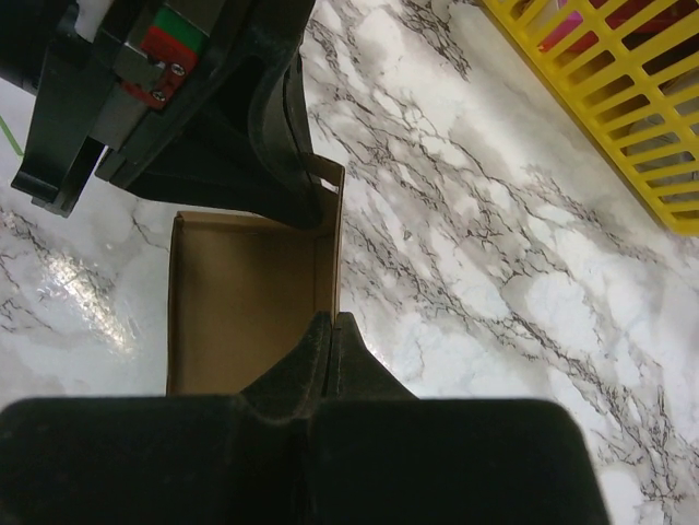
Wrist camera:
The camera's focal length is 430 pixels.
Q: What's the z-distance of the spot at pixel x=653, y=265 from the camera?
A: 310 millimetres
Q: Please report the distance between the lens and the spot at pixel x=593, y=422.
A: 288 millimetres
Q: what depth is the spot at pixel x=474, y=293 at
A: 279 millimetres
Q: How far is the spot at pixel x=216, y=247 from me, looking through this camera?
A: 242 millimetres
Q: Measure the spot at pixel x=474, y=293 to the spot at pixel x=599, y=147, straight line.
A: 148 millimetres
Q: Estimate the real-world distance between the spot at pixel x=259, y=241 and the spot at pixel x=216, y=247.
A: 24 millimetres
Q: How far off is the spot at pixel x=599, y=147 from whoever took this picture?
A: 309 millimetres
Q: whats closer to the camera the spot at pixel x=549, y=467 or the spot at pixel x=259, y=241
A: The spot at pixel x=549, y=467
